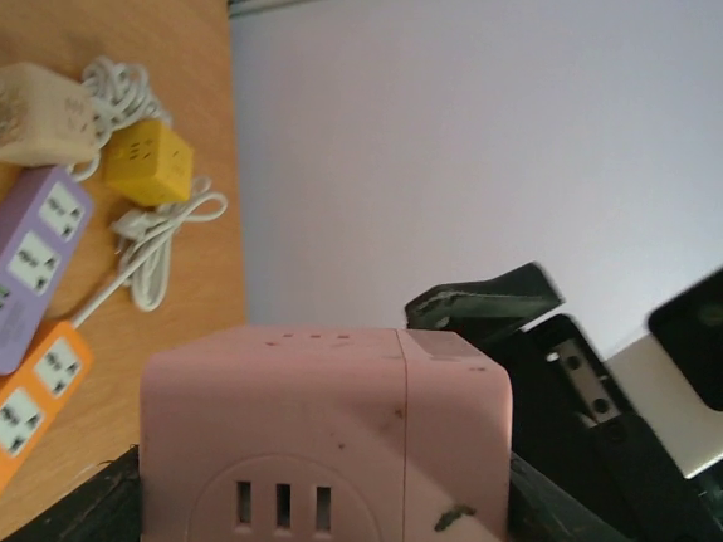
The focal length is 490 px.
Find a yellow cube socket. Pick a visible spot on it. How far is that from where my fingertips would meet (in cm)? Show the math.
Where the fingertips would meet: at (319, 472), depth ≈ 9.5 cm
Yellow cube socket: at (149, 160), depth ≈ 44.7 cm
Forward = object depth - fingertip depth = 44.7 - 9.5 = 35.2 cm
Right of the fingertips ≈ -15.4 cm
Down from the fingertips ≈ -16.0 cm
Distance = √(forward² + right² + down²) = √(35.2² + (-15.4)² + (-16.0)²) = 41.6 cm
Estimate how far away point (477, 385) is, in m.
0.07
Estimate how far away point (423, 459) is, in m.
0.07
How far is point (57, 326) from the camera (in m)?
0.36
